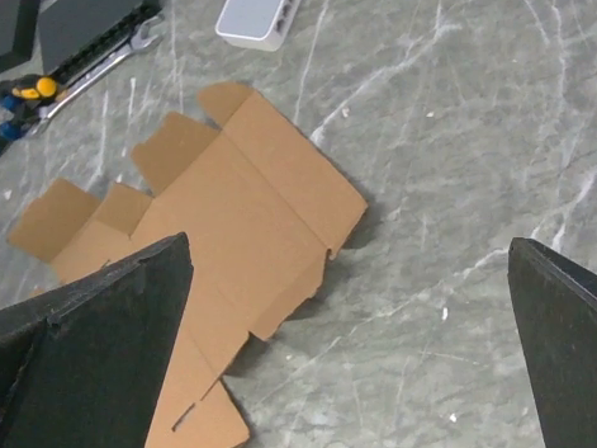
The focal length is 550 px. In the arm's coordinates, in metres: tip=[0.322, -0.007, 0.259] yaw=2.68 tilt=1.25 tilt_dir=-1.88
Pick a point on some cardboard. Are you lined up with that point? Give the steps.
Cardboard: pixel (251, 191)
Spot straight below the gripper: (521, 326)
Error right in the picture: about -0.223 m
Error up in the picture: about 0.123 m
Picture right, in the arm's axes = (cos(yaw), sin(yaw)) = (cos(2.68), sin(2.68)) = (-0.895, 0.445)
Picture up, in the arm's axes = (-sin(yaw), cos(yaw)) = (-0.445, -0.895)
Move = error right * picture right + error up * picture up = -0.223 * (-0.895, 0.445) + 0.123 * (-0.445, -0.895) = (0.145, -0.209) m
New position = tip + move = (0.322, -0.007) + (0.145, -0.209) = (0.467, -0.216) m
Length of the move = sqrt(0.145^2 + (-0.209)^2) = 0.254 m
Lined up (within 0.02 m)? 0.254 >= 0.02, so no
